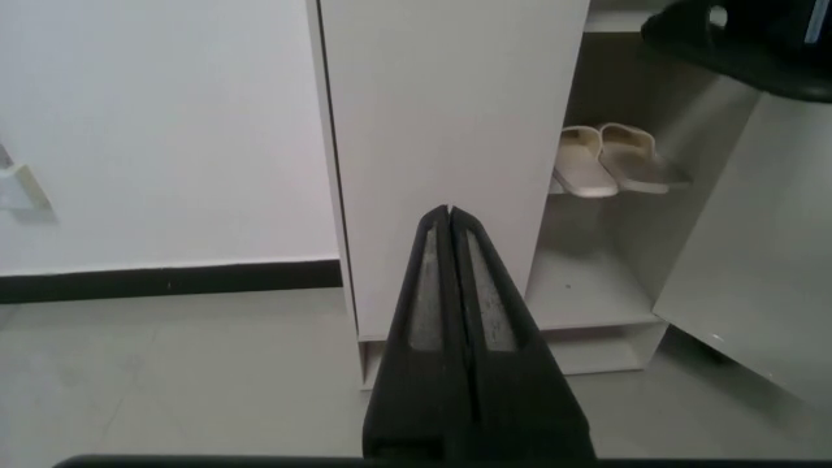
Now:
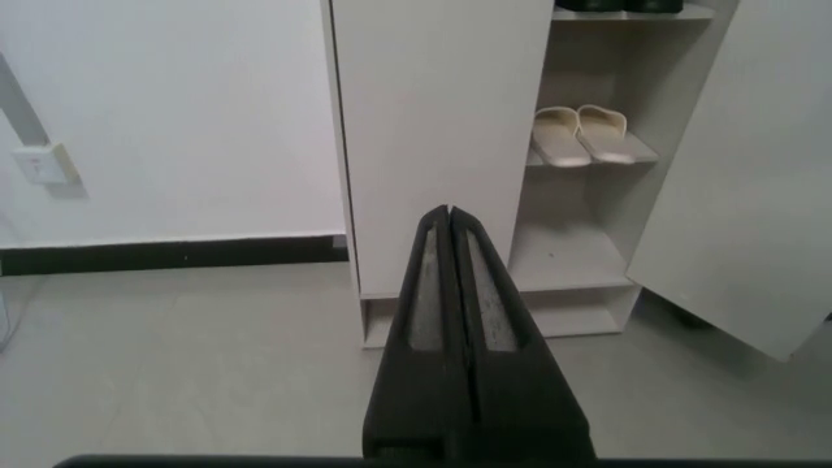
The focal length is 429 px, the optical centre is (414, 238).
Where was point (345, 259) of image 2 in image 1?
[339, 284]
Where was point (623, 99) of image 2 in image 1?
[649, 116]
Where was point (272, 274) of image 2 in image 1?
[262, 303]
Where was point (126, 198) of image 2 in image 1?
[102, 222]
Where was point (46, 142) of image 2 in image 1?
[8, 164]
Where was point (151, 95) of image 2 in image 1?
[125, 112]
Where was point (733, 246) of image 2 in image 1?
[783, 288]
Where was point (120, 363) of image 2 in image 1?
[92, 407]
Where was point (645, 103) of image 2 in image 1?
[676, 122]
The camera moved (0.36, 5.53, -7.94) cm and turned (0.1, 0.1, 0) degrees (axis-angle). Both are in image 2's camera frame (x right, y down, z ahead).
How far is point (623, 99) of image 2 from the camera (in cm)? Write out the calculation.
Match in image 1: (649, 116)
Lens distortion: small
With the camera's turn undone = (649, 116) rotated by (-0.1, -0.1, 0) degrees = (648, 117)
Shift in x = 648 - 623 = 25 px
Pixels from centre = 648 - 414 = 234 px
Depth = (focal length * move right - pixels from centre * move ahead) / shift = (429 * 0.36 - 234 * (-7.94)) / 25 = (154.44 - (-1857.96)) / 25 = 2012.4 / 25 = 80.5 cm
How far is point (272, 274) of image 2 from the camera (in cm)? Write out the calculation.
Match in image 1: (262, 303)
Lens distortion: small
With the camera's turn undone = (262, 303) rotated by (-0.1, -0.1, 0) degrees = (261, 304)
Shift in y = 304 - 274 = 30 px
Pixels from centre = 304 - 238 = 66 px
Depth = (focal length * move down - pixels from centre * move ahead) / shift = (429 * 5.53 - 66 * (-7.94)) / 30 = (2372.37 - (-524.04)) / 30 = 2896.41 / 30 = 96.5 cm
